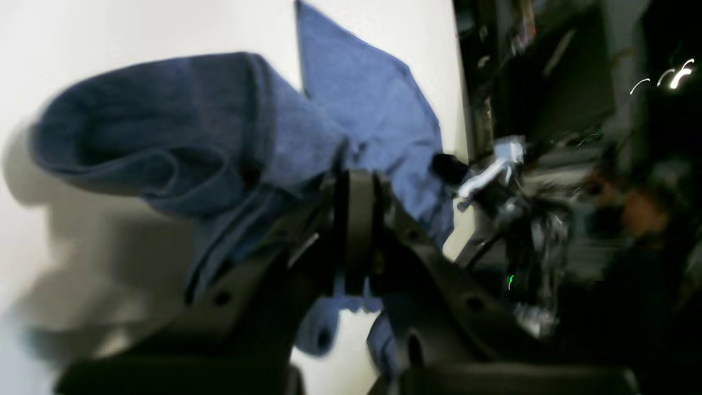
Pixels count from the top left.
Tell me if the tabletop seen at column 110, row 33 is beyond 7 cm from the camera. Yes
Is the distance from the camera to the spot at column 322, row 207 smaller than the distance from the camera to the spot at column 439, row 270? No
Camera-to-spot at column 458, row 91 range, in centimetres? 63.1 cm
I'd like the distance from the camera to the spot at column 25, row 85. (in centimetres) 13.4 cm
